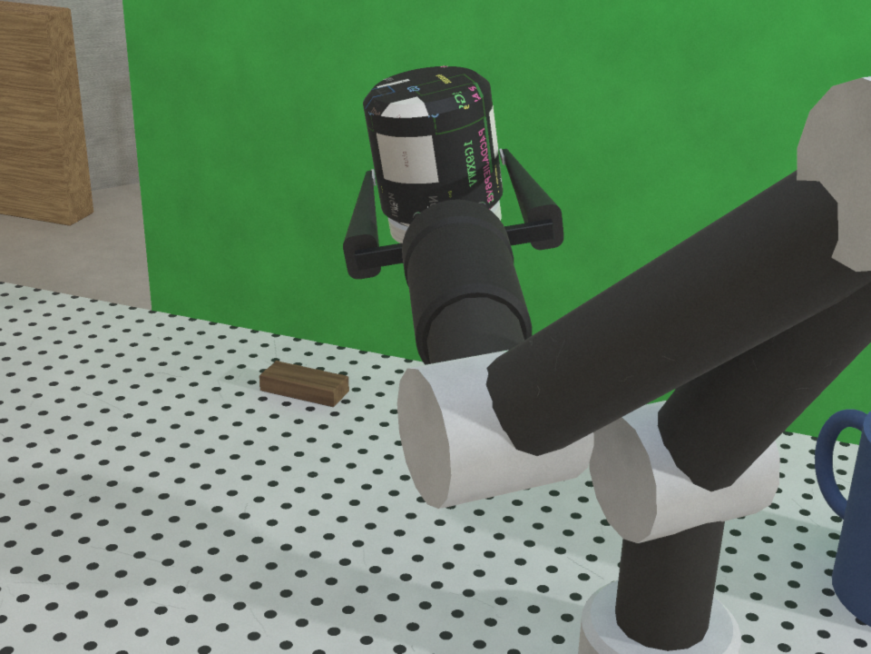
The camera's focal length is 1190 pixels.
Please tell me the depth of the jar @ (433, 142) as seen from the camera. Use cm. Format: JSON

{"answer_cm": 70.4}

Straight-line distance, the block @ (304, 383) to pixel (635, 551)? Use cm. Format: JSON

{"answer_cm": 33.6}

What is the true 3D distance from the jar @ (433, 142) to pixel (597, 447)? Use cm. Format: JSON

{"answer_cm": 24.7}

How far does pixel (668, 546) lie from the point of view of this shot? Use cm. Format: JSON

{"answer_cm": 52.4}

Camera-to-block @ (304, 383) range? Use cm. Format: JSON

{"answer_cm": 81.3}

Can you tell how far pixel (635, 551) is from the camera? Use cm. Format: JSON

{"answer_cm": 53.7}

